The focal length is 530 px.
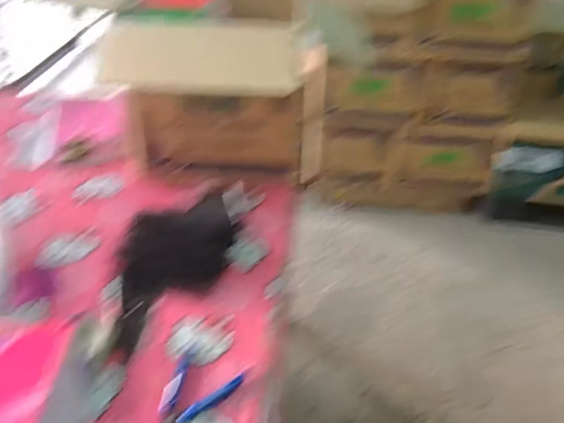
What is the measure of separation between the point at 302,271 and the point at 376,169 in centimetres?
59.9

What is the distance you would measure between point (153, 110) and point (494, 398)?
1.462 meters

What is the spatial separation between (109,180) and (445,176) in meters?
1.664

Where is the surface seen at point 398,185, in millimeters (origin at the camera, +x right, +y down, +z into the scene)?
(518, -115, 2387)

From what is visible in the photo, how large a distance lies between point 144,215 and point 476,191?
180.4cm

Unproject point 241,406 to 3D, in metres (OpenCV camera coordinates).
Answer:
(-0.046, 0.225, 0.618)

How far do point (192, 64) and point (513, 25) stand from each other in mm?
1399

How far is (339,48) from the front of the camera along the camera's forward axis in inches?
81.69

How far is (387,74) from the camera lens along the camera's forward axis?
209.4 cm

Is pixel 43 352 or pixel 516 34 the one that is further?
pixel 516 34

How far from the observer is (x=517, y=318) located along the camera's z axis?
179.5 cm

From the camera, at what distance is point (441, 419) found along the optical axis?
1.605m

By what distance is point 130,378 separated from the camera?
0.652m

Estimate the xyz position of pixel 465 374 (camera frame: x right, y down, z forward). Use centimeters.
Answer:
(61.7, 54.8, 180.1)

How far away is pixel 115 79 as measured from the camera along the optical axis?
0.893 metres

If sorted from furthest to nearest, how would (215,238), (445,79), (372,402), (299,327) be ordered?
1. (445,79)
2. (299,327)
3. (372,402)
4. (215,238)

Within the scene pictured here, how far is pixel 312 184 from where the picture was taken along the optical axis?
247.1cm

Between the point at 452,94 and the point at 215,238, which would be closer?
the point at 215,238

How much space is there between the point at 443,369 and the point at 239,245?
1.249m

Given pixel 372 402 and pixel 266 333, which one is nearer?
pixel 266 333

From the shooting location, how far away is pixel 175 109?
0.926 m

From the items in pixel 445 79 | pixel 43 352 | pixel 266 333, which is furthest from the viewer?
pixel 445 79

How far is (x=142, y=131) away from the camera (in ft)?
3.132
